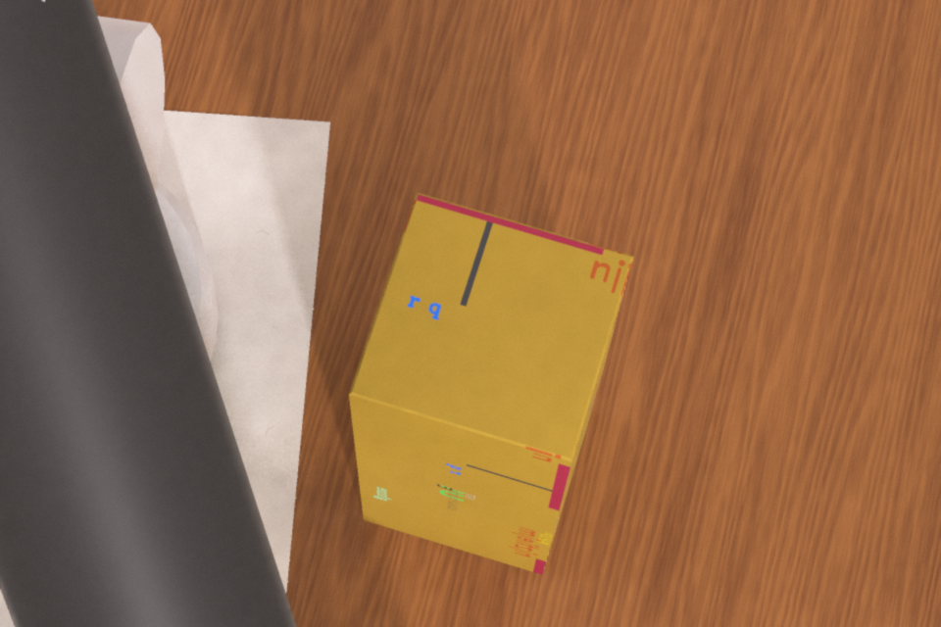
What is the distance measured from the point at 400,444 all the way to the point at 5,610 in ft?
0.70

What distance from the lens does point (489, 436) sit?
72.5cm

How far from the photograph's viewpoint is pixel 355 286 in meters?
0.94

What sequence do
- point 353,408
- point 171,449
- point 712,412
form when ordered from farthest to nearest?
point 712,412
point 353,408
point 171,449

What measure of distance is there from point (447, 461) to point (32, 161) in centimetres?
22.9

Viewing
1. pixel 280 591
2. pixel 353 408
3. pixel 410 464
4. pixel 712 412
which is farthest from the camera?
pixel 712 412

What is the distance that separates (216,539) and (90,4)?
0.511 ft

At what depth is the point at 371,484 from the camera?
84.2 centimetres

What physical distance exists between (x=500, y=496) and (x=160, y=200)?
208 mm

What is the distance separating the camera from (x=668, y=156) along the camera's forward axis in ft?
3.14

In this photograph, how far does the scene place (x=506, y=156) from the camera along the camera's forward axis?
957 millimetres

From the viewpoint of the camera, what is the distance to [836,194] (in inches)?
37.58

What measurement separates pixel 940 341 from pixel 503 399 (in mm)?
278

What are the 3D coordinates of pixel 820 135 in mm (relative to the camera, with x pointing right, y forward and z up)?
(150, 963, 76)

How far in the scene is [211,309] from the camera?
35.47 inches

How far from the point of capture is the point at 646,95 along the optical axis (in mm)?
967

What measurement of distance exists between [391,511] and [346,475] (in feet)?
0.14

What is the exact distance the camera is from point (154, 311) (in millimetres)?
626

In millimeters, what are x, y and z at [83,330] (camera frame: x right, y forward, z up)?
(-105, 610, -5)

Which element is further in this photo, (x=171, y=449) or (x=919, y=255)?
(x=919, y=255)

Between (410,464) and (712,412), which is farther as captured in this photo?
(712,412)

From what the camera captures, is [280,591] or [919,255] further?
[919,255]

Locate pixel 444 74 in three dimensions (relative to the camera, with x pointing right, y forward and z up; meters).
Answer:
(-0.011, 0.968, 0.103)
